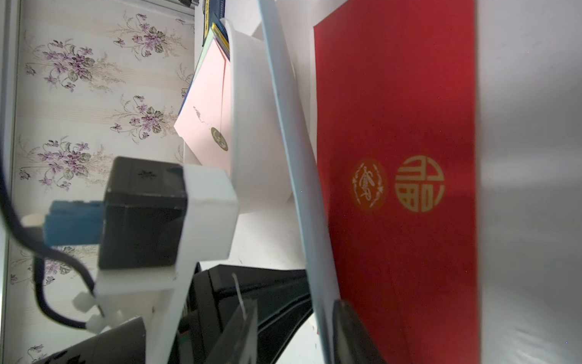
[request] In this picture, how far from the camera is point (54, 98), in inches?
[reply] 24.4 inches
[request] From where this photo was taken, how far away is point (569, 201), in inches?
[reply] 3.3 inches
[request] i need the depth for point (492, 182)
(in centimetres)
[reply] 10.3 centimetres
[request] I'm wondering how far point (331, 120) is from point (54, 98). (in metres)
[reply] 0.765 metres
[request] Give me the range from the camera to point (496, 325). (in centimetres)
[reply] 10.3 centimetres
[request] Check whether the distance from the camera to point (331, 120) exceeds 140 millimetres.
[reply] yes
